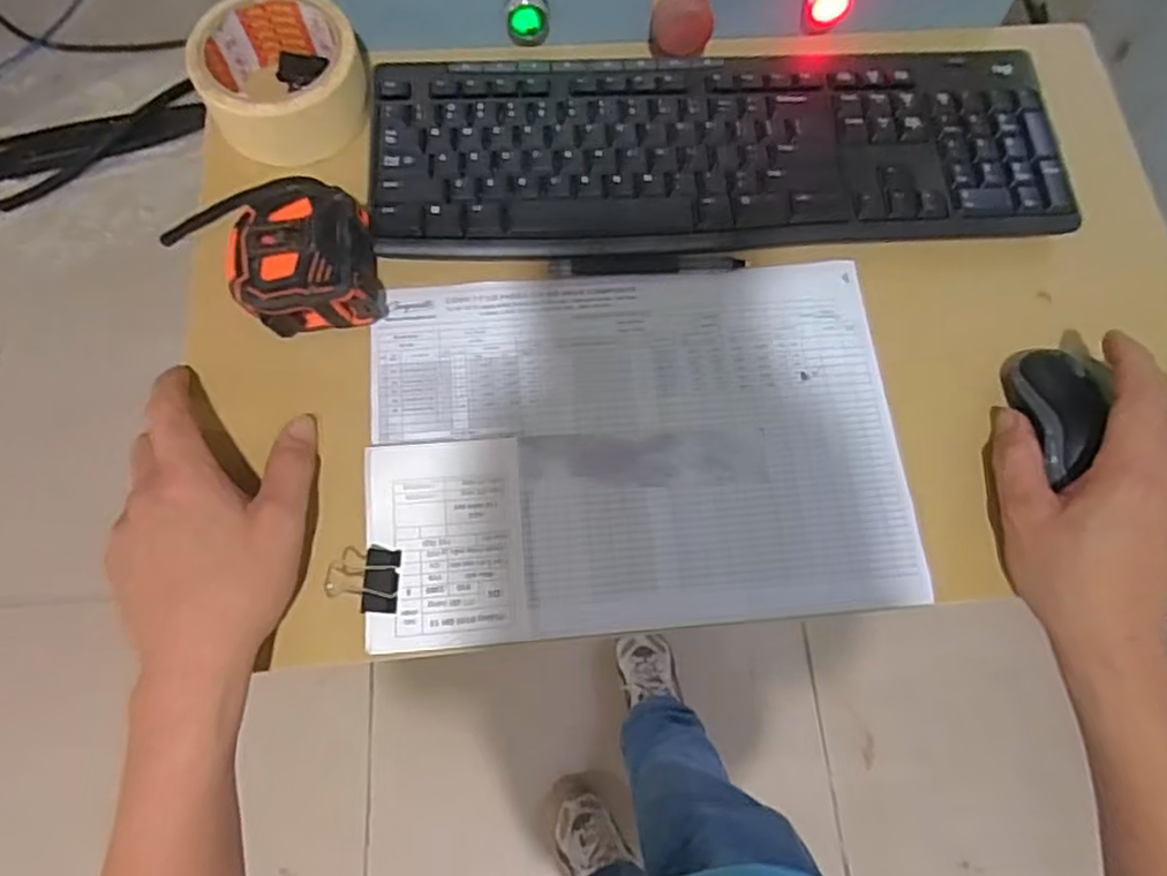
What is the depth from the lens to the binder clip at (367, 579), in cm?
39.5
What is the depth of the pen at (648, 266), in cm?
46.4
